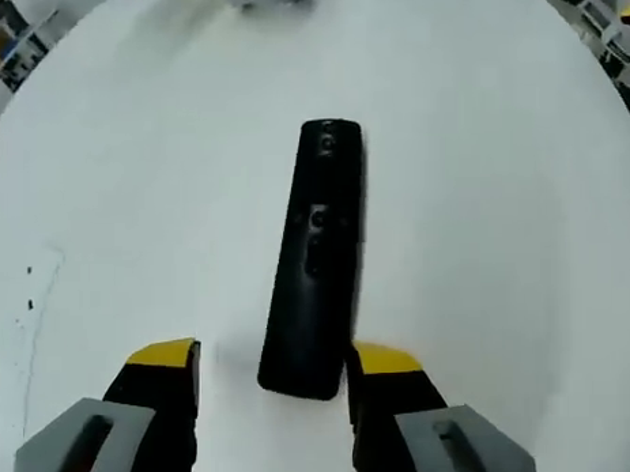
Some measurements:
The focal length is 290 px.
How much jaw opening does the long black remote control at column 306, row 346 require?
Options: 2.2 centimeters | 6.9 centimeters | 3.9 centimeters
3.9 centimeters
